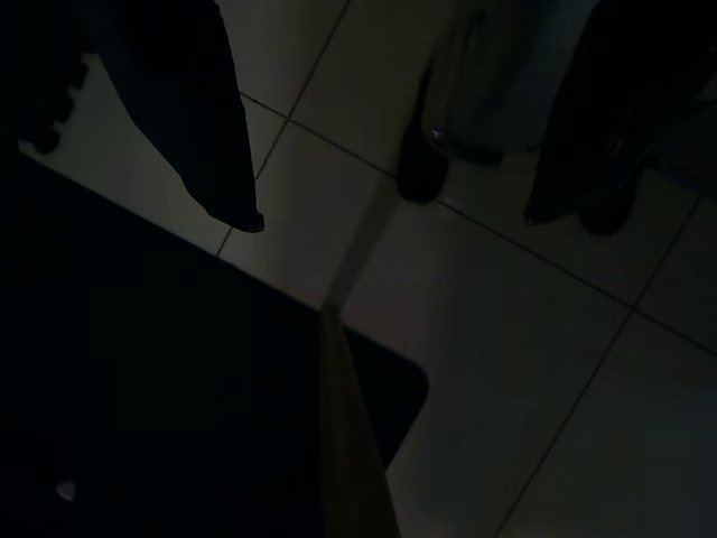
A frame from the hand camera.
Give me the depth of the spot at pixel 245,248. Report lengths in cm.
67.7cm.
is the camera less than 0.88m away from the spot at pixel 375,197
Yes.
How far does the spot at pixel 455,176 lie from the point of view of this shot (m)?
0.647m.
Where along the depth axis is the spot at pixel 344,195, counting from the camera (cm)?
65.9cm.
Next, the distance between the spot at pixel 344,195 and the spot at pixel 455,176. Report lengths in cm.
16.5cm.
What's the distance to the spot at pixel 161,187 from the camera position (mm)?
677mm.
